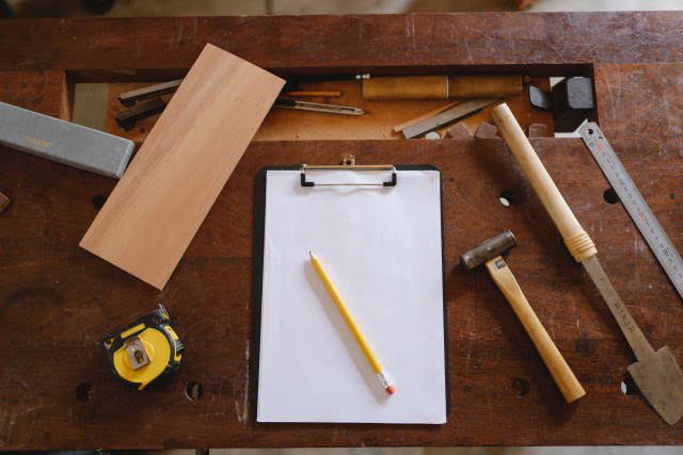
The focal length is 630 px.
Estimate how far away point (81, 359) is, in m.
0.731
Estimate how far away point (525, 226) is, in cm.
75.1
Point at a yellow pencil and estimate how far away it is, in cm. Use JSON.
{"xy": [353, 327], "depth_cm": 71.9}
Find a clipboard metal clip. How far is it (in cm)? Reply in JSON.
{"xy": [348, 167], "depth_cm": 75.9}
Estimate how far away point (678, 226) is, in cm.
75.2
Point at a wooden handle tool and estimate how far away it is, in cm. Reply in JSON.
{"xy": [522, 309], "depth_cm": 71.9}
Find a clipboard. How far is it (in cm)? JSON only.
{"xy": [367, 287], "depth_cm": 73.6}
